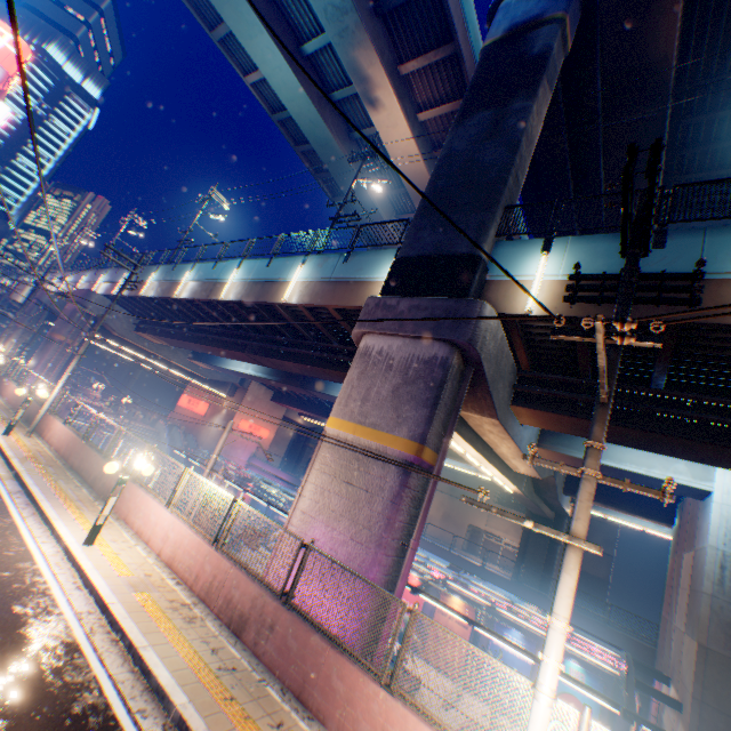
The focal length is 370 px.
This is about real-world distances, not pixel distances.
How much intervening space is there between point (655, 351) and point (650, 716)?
66.3 ft

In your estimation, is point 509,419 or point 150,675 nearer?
point 150,675

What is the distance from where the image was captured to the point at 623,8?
14.6 meters

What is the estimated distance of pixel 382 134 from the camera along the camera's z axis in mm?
22531

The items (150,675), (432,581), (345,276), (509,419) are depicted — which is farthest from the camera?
(432,581)

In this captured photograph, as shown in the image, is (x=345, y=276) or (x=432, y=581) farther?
(x=432, y=581)

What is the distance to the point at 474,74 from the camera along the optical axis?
14.8 metres

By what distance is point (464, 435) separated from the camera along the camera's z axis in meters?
13.4

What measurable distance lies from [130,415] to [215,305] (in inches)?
1054

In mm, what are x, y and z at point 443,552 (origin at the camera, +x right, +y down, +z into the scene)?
(5917, 14123, 27641)

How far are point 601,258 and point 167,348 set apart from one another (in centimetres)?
3502

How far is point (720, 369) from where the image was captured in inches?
357

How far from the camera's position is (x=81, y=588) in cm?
735

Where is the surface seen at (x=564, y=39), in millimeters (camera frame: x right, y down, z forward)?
(7613, -12456, 13961)

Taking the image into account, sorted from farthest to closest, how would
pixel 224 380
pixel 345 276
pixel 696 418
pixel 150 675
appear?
pixel 224 380 > pixel 345 276 > pixel 696 418 > pixel 150 675

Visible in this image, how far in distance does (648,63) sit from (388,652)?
77.1 ft

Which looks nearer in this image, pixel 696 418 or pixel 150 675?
pixel 150 675

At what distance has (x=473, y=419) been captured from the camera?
1273 cm

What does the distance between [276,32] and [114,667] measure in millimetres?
26920

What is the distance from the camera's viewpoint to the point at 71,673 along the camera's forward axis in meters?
5.32

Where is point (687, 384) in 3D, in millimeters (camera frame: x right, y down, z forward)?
(8934, 524, 10156)

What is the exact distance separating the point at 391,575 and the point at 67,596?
6.58 meters

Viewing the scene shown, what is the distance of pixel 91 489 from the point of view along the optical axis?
1268 centimetres
